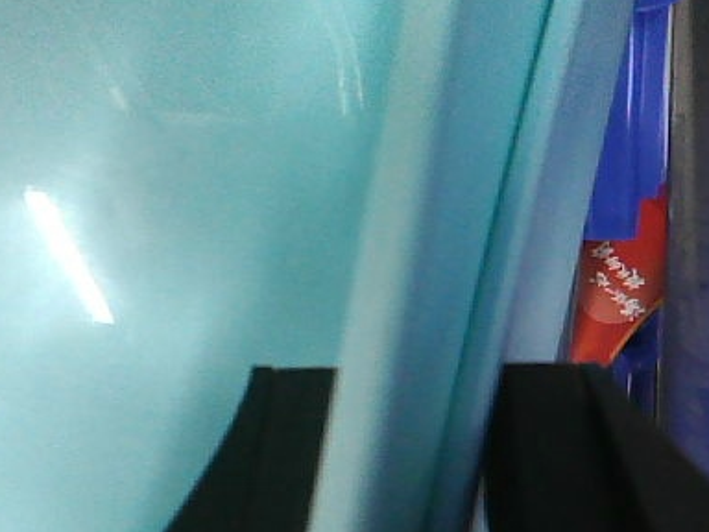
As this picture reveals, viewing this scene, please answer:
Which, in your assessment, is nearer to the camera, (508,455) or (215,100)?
(508,455)

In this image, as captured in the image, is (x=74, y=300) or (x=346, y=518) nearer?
(x=346, y=518)

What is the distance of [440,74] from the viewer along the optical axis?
8.7 centimetres

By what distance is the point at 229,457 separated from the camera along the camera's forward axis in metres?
0.092

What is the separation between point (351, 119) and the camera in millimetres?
198

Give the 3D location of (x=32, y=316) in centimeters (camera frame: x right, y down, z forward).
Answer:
(-7.3, 1.1, 21.6)

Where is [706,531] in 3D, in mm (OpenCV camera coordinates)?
(30, 22, 78)

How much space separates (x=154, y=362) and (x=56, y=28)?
0.263ft

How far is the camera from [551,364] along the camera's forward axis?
0.367ft

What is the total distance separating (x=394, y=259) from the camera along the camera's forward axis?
0.282 ft

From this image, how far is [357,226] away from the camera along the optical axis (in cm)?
19.7

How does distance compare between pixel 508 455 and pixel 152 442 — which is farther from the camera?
pixel 152 442

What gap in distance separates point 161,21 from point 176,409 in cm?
8.6

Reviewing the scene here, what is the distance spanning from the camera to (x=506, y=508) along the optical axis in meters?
0.095

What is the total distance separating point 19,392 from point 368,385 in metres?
0.153

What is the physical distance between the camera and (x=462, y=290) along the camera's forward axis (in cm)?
10.0

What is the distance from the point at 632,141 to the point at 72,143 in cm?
28.4

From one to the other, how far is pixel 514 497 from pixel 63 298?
0.147 metres

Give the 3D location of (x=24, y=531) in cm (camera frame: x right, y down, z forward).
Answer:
(-7.2, 5.8, 21.5)

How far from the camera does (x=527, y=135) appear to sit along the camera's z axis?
0.113 m

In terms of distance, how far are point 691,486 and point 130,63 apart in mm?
163
